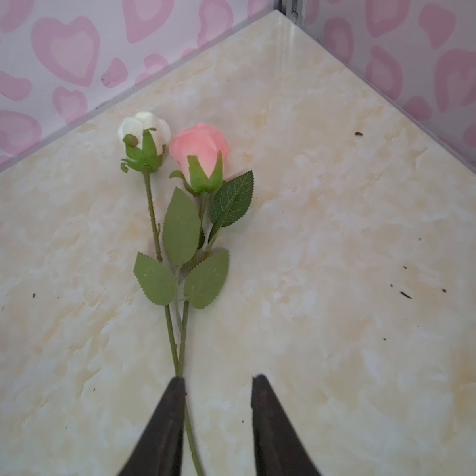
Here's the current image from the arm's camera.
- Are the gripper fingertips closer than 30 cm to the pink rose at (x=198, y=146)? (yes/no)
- Yes
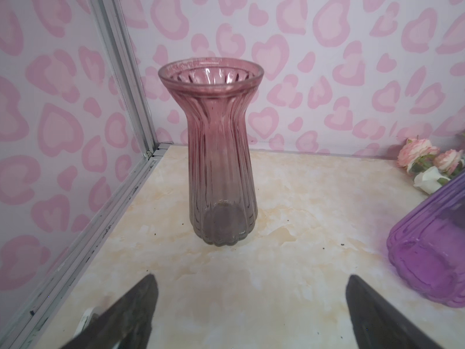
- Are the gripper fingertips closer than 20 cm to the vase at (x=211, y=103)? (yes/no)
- Yes
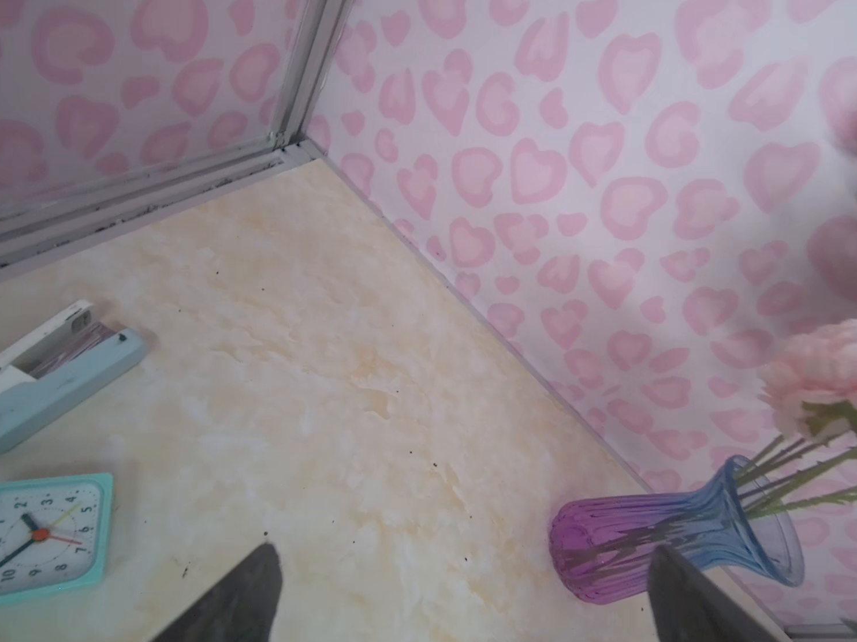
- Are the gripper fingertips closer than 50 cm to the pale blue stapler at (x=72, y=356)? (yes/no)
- Yes
